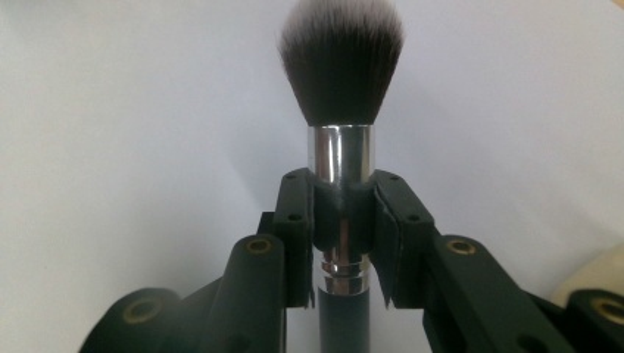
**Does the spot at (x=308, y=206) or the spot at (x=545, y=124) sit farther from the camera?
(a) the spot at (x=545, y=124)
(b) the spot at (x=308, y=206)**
(a) the spot at (x=545, y=124)

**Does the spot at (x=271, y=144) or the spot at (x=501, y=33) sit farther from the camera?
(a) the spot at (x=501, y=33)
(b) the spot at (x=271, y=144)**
(a) the spot at (x=501, y=33)

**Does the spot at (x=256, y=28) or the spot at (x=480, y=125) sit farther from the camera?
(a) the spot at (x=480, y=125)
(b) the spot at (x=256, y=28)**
(b) the spot at (x=256, y=28)

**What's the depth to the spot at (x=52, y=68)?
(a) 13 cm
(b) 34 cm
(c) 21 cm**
(c) 21 cm

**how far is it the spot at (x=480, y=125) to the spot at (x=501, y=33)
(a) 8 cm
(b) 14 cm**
(a) 8 cm

